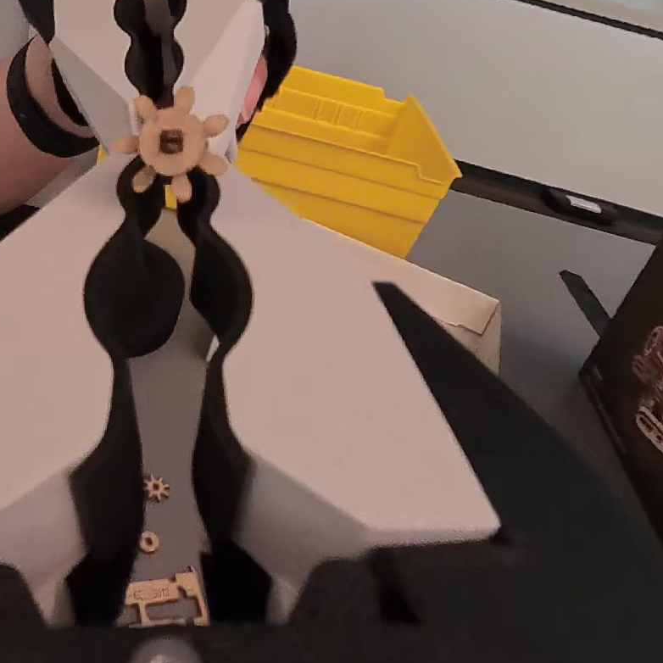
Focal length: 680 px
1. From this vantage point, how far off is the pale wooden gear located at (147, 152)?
4.2 inches
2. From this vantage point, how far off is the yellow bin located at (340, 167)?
22.2 inches
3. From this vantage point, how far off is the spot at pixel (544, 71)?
116.7 inches
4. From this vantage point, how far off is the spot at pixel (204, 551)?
13.7 inches
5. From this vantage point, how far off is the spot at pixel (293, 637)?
2.3 inches
